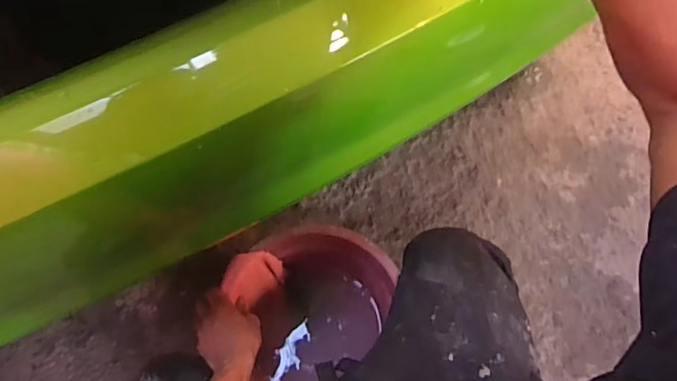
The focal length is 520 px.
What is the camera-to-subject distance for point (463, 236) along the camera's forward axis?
75.3 centimetres

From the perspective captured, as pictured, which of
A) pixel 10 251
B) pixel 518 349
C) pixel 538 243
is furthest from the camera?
pixel 538 243

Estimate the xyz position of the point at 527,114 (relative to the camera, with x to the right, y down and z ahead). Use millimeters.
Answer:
(415, -166, 1147)

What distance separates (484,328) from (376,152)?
10.30 inches

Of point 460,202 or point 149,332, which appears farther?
point 460,202

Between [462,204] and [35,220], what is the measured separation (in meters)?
0.760

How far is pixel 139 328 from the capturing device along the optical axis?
3.097 feet

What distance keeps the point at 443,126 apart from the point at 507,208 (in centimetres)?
22.0

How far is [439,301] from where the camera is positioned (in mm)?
685

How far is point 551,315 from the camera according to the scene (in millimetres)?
977

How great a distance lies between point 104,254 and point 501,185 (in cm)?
77.5

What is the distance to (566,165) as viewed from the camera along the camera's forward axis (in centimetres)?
108.7

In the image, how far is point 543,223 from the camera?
1039 mm

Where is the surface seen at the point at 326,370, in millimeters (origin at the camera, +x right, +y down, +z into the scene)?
(-16, 238, 681)

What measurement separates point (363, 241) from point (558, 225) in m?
0.464

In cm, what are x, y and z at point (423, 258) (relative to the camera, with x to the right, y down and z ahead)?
(12.0, 9.7, 73.8)

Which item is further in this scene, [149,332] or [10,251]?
[149,332]

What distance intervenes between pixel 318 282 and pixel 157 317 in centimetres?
31.2

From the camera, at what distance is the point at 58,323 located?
3.033 feet

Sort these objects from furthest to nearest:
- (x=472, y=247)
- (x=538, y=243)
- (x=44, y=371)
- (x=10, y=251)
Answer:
(x=538, y=243) > (x=44, y=371) > (x=472, y=247) > (x=10, y=251)

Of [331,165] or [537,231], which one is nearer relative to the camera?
[331,165]

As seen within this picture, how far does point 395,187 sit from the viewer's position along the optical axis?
106.3 centimetres

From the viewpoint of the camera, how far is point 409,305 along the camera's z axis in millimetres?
688
